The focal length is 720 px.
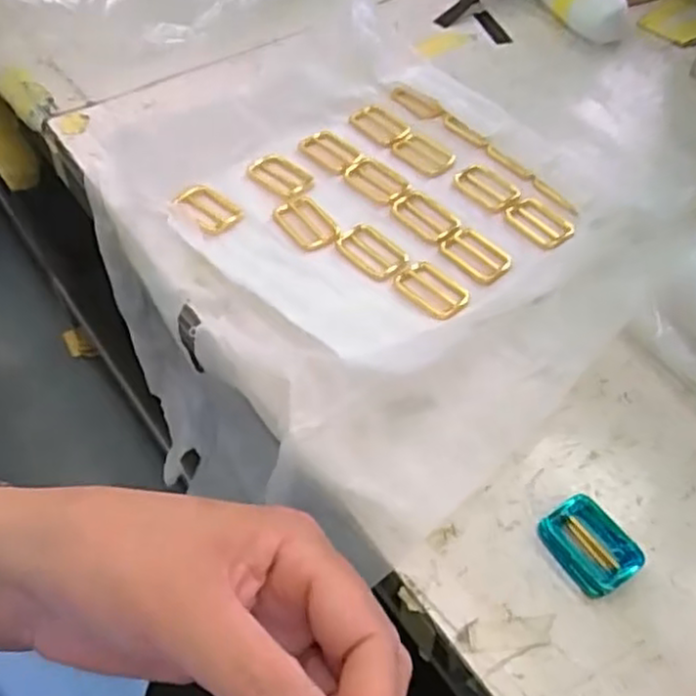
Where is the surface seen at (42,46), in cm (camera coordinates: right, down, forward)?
(-24.8, -24.5, 59.3)

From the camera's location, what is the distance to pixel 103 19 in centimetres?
58.8

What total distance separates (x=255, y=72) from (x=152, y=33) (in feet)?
0.35

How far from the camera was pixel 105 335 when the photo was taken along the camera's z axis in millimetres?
1199

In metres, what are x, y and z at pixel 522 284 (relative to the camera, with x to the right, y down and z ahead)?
(0.108, -0.039, 0.444)

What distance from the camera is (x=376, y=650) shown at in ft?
0.77

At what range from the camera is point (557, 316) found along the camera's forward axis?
0.41 m

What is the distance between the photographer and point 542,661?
31.3cm

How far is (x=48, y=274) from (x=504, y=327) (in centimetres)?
100.6

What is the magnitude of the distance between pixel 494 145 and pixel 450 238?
0.338ft

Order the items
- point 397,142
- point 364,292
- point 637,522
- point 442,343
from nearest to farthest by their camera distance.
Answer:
point 637,522, point 442,343, point 364,292, point 397,142

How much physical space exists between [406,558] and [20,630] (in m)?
0.17

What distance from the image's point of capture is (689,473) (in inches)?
14.71

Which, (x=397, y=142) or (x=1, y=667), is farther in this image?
(x=397, y=142)

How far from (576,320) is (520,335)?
0.109ft

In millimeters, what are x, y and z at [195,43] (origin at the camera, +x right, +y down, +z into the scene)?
(-128, -258, 615)

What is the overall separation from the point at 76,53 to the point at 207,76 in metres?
0.12

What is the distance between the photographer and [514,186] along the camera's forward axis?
50.6 centimetres

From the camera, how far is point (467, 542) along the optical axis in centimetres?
34.6

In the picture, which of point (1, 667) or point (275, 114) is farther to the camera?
point (275, 114)

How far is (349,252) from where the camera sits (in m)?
0.46

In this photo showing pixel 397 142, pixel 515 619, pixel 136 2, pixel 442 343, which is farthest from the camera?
pixel 136 2
